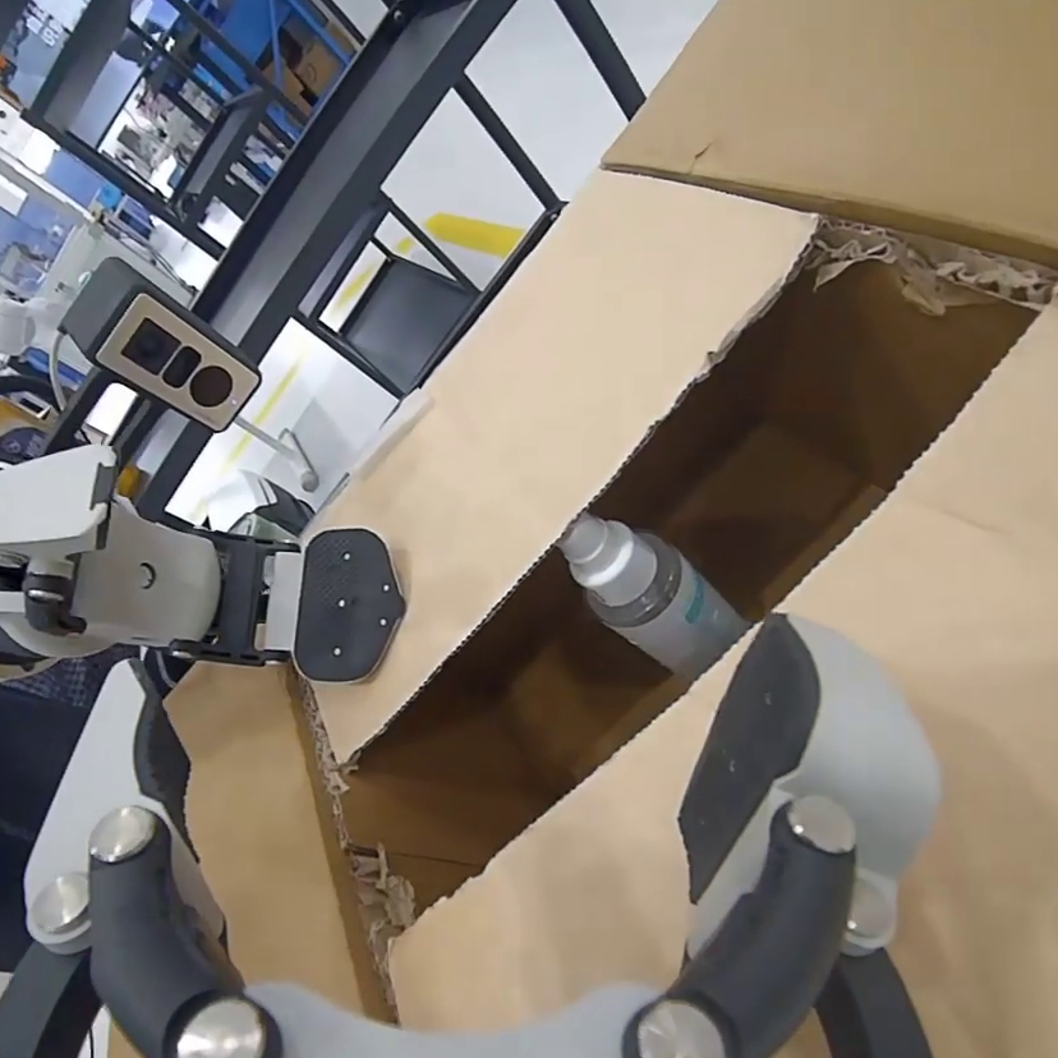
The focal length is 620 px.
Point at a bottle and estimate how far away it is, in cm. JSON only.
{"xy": [652, 592], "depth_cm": 21.7}
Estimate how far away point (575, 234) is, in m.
0.23
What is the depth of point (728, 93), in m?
0.20
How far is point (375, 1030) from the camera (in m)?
0.06
